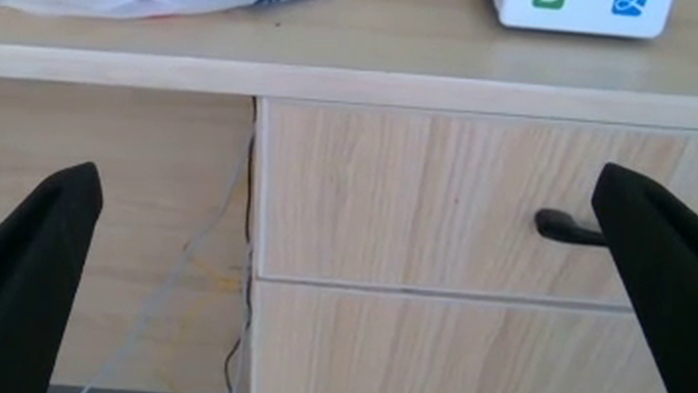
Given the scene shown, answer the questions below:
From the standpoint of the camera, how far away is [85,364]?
1.140m

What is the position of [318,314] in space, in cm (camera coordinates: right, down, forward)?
(-2.1, 8.0, 43.3)

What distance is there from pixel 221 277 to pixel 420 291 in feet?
2.096

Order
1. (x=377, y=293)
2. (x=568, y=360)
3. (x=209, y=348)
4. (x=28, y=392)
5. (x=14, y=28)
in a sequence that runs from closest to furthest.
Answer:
(x=28, y=392) < (x=14, y=28) < (x=377, y=293) < (x=568, y=360) < (x=209, y=348)

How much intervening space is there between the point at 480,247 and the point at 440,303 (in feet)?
0.171

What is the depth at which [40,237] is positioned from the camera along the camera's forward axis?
10.1 cm

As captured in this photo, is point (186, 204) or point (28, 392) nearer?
point (28, 392)

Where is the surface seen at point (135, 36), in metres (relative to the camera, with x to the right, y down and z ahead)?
(-0.112, -0.083, 0.334)

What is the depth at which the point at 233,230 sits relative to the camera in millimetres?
949

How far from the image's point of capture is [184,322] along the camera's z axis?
1075 millimetres

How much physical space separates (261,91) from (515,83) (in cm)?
12.8

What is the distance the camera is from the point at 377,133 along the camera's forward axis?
1.140ft

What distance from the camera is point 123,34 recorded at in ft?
1.098

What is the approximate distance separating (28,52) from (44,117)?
0.587 metres

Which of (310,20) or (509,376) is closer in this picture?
(310,20)

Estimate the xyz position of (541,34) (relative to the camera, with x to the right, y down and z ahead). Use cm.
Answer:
(11.0, -9.3, 38.6)

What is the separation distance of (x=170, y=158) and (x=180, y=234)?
0.134 meters

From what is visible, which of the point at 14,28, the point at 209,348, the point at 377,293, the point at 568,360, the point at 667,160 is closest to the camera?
the point at 14,28

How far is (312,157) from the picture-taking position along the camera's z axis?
0.356 meters

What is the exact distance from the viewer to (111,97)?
82.9cm

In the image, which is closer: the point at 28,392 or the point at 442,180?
the point at 28,392

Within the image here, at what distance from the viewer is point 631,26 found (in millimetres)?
380

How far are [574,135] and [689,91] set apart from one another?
5.9cm
